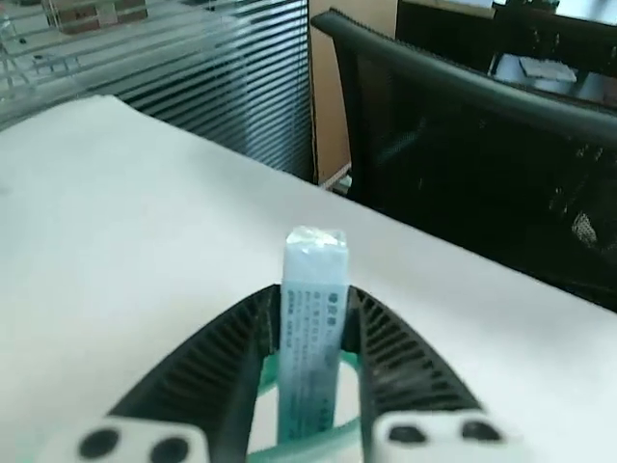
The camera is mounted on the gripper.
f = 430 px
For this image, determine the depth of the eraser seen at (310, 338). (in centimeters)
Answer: Around 12.6 cm.
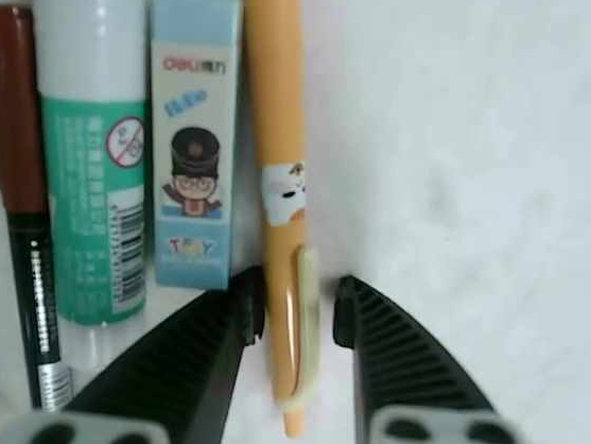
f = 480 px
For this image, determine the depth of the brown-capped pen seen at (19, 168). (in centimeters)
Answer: Around 10.9 cm.
